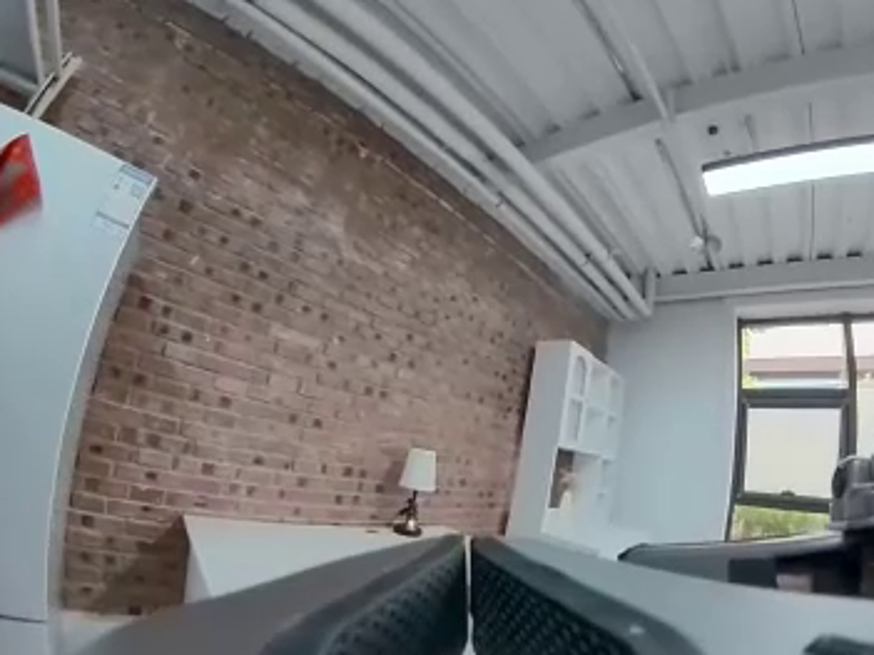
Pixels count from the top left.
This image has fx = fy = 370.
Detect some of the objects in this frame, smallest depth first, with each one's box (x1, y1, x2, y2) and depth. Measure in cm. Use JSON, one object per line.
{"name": "white cabinet", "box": [184, 516, 413, 603], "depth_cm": 83.3}
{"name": "white table lamp", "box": [393, 448, 436, 538], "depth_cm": 158.6}
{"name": "white cabinet", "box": [508, 341, 632, 555], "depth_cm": 245.8}

